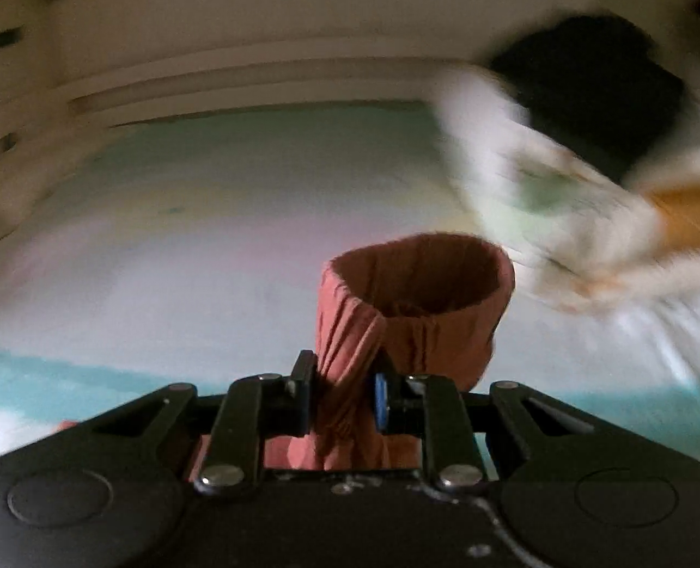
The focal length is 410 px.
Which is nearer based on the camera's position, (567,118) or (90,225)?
(567,118)

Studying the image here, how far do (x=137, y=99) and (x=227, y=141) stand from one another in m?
0.514

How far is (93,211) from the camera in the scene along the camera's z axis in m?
0.884

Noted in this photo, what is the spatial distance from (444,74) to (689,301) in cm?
101.0

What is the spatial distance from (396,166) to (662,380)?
746 mm

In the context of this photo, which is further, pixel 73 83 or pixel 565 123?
pixel 73 83

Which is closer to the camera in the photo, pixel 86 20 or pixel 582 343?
pixel 582 343

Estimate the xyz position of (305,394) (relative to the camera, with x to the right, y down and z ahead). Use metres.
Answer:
(-0.011, 0.028, 0.100)

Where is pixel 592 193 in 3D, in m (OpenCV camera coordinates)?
(0.297, -0.108, 0.425)

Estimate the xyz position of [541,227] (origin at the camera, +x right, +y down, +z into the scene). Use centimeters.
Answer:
(24.3, -7.1, 47.3)

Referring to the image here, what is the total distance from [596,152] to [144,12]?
4.942ft

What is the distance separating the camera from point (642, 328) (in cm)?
46.8

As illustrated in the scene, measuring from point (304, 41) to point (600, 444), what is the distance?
1.353m

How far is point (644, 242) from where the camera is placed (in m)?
0.429

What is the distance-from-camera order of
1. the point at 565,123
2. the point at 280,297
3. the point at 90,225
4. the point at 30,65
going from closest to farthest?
1. the point at 565,123
2. the point at 280,297
3. the point at 90,225
4. the point at 30,65

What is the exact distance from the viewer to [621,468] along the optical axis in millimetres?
53

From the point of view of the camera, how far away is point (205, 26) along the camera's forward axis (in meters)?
1.137

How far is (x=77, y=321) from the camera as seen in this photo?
1.870 ft

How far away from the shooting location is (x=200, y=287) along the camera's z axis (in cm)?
63.3

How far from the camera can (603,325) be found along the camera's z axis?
49.0 cm

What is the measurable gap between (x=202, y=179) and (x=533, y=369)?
33.96 inches

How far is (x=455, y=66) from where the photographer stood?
1128 mm

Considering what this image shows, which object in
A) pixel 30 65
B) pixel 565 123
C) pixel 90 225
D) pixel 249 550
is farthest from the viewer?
pixel 30 65
